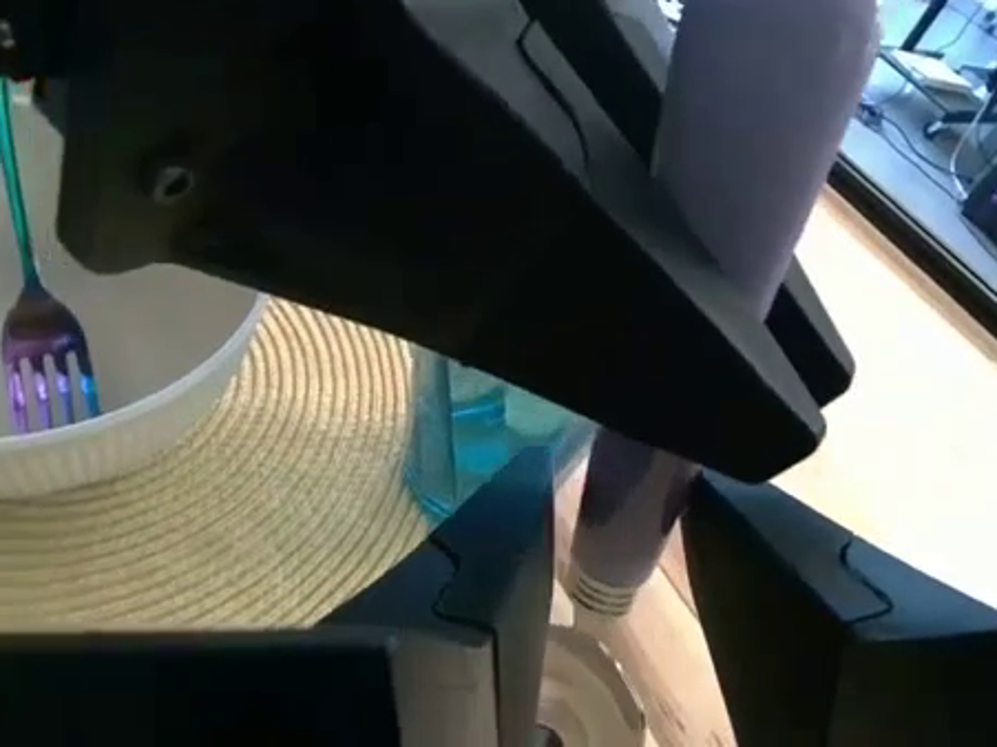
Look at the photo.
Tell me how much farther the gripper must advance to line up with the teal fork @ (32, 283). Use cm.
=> The forward distance from the fingertips along the gripper's axis to the teal fork @ (32, 283) is 14.4 centimeters.
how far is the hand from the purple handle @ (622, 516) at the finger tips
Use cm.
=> The straight-line distance between the gripper tips and the purple handle @ (622, 516) is 1.4 centimeters.
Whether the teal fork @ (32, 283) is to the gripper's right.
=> no
